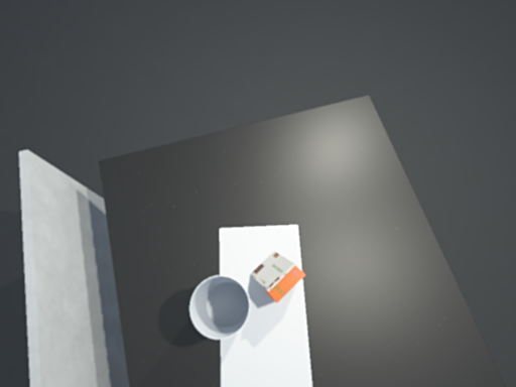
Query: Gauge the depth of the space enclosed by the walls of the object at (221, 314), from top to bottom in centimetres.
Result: 17
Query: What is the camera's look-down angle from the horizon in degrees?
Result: 72
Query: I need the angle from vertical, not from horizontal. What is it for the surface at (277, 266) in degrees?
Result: 30
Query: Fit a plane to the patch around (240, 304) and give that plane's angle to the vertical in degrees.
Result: 90
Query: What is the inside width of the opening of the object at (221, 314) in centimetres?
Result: 11
